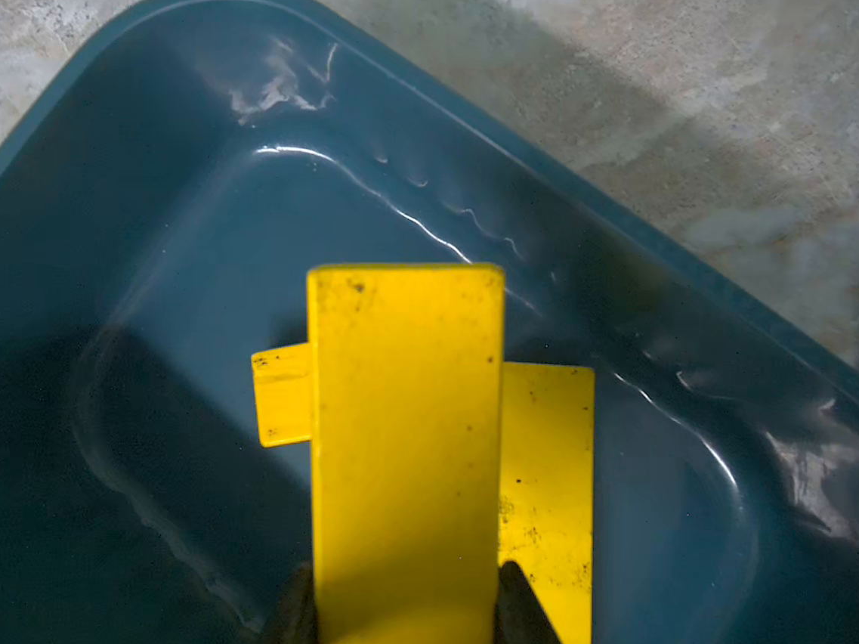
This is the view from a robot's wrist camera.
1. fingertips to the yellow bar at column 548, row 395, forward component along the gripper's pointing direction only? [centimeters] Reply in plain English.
Around 6.8 cm forward.
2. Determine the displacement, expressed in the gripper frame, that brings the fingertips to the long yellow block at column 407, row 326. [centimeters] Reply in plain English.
Looks like 0.2 cm right, 5.3 cm up and 0.0 cm back.
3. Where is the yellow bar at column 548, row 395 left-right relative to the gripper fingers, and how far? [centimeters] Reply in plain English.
Something like 4.8 cm right.
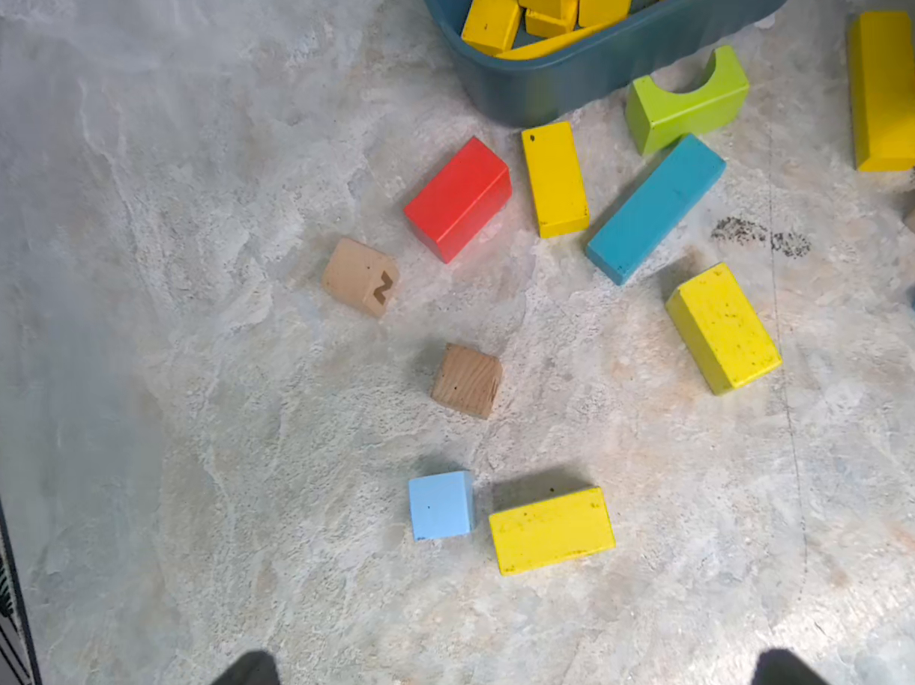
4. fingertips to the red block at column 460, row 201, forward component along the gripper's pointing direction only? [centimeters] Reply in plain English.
Around 22.9 cm forward.
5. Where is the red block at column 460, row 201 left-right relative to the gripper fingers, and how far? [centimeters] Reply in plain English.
Something like 3.0 cm left.
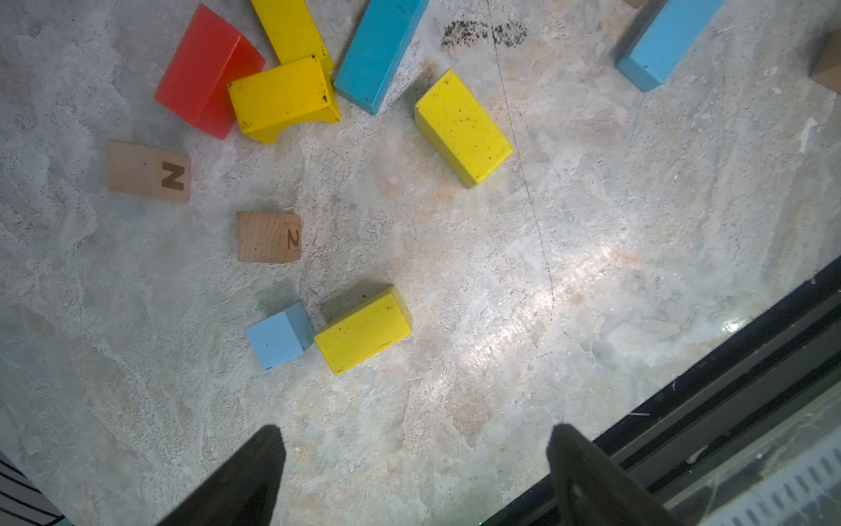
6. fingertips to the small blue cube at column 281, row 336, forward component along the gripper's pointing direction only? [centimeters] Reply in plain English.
Around 8.8 cm forward.
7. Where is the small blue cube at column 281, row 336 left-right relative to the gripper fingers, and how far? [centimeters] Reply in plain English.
Something like 8.6 cm left.
